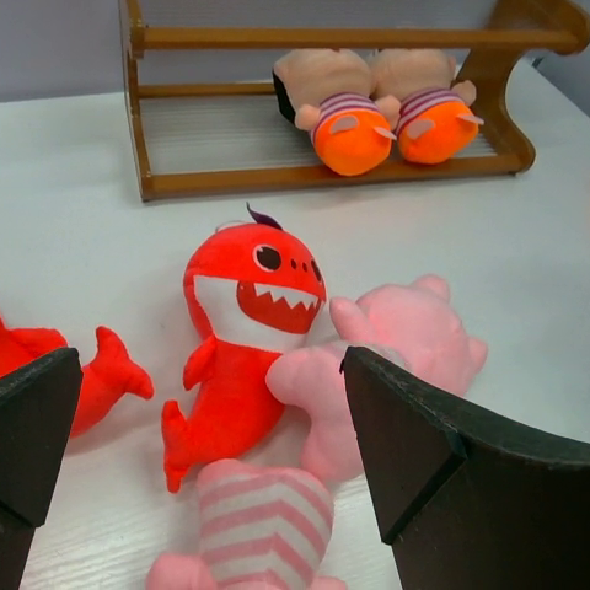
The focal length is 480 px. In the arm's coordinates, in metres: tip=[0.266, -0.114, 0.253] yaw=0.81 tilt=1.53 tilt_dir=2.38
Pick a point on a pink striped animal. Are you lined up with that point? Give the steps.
Pink striped animal: pixel (267, 519)
Spot straight below the gripper: (188, 525)
Offset right in the picture ≈ 0.045 m
Offset up in the picture ≈ -0.011 m
Picture right, in the arm's axes = (cos(yaw), sin(yaw)) = (cos(0.81), sin(0.81)) = (0.689, 0.724)
Picture up, in the arm's axes = (-sin(yaw), cos(yaw)) = (-0.724, 0.689)
Move = offset right × picture right + offset up × picture up = 0.045 × (0.689, 0.724) + (-0.011) × (-0.724, 0.689) = (0.039, 0.025) m
Goal = tip + move = (0.266, -0.114) + (0.039, 0.025) = (0.305, -0.089) m
Length of the move = √(0.039² + 0.025²) = 0.046 m
Lined up (within 0.02 m)? 0.046 ≥ 0.02, so no
